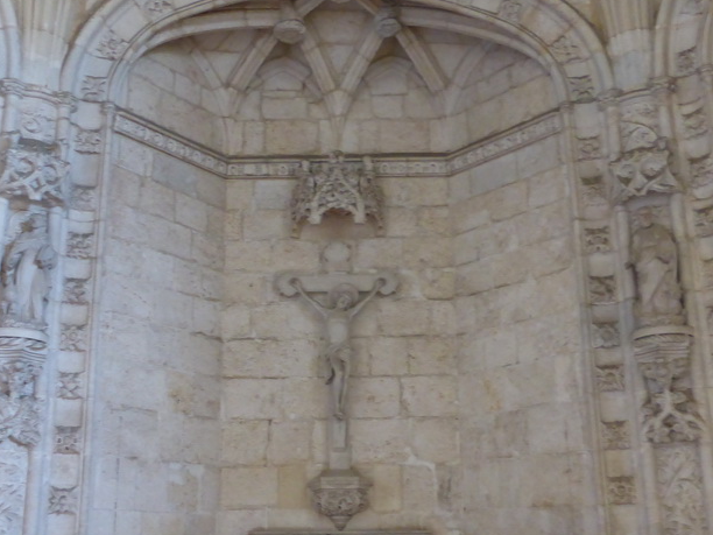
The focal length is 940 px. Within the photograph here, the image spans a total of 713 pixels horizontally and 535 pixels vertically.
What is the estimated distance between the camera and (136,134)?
31.6 ft

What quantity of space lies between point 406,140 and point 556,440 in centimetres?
393

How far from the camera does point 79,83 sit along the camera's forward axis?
914 cm

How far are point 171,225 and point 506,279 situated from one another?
3501mm

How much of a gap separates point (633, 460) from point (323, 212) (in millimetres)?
4076

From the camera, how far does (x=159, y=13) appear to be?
964 cm

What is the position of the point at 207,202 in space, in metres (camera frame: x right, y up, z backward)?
(-1.62, 0.71, -10.29)

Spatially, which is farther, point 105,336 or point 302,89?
point 302,89

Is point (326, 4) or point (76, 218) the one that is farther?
point (326, 4)

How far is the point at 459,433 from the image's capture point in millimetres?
9634

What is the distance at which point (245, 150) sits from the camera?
10.8m

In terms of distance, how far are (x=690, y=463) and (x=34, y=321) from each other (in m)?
5.66

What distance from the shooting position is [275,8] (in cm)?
1035

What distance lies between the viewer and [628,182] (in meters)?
8.53

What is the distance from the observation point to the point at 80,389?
27.2ft

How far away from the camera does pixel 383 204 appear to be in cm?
1045

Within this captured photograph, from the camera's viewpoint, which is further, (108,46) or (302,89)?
(302,89)

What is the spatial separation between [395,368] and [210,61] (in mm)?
4043

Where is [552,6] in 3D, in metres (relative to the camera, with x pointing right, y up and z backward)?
(1.96, 2.60, -9.54)

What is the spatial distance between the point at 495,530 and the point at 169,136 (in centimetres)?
523

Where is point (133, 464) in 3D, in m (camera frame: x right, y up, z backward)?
(-2.10, -1.85, -8.72)
